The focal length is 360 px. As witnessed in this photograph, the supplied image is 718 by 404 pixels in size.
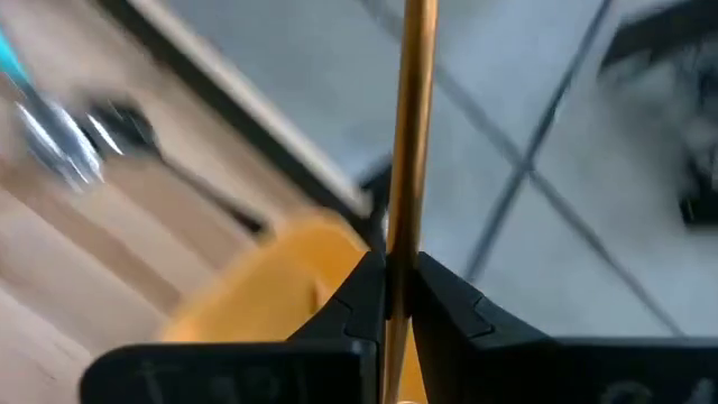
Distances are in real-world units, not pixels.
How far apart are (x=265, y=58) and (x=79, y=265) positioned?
4.003 feet

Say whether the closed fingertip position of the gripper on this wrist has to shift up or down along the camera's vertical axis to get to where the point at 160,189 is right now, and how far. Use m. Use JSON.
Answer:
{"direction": "up", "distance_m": 0.028}

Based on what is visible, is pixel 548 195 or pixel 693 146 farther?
pixel 693 146

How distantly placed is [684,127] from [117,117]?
3.932 metres

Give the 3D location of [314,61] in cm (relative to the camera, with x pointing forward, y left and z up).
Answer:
(141.1, 20.0, 54.6)

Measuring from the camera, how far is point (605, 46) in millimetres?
2668

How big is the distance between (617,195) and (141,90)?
2598 millimetres

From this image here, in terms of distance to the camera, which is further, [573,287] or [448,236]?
[573,287]

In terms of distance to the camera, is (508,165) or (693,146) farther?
(693,146)

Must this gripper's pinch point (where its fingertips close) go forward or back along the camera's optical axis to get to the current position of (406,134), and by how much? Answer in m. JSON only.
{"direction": "back", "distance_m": 0.026}

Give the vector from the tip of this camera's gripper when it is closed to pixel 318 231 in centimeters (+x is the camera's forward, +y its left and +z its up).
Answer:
(13.7, 4.3, -0.2)

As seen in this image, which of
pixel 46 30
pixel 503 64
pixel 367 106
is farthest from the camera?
pixel 503 64

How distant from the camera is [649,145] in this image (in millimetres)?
2595

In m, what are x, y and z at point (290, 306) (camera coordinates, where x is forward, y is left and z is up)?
(0.299, 0.063, -0.087)

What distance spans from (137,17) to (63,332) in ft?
0.795

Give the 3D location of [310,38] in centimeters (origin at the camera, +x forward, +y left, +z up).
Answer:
(143.0, 22.1, 64.2)

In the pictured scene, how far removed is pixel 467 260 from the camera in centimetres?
153.4

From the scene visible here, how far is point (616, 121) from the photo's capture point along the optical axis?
2.469 metres

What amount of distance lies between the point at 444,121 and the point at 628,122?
1727 mm

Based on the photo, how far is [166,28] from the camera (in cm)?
29.9

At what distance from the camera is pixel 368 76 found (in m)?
1.516

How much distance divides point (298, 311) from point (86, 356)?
5.64 inches

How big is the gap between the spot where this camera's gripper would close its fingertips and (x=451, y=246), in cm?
146.2

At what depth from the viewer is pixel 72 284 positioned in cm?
23.9

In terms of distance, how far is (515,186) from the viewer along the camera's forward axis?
1.804 metres

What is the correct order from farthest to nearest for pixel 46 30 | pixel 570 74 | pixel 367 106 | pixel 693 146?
pixel 693 146, pixel 570 74, pixel 367 106, pixel 46 30

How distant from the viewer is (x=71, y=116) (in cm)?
25.5
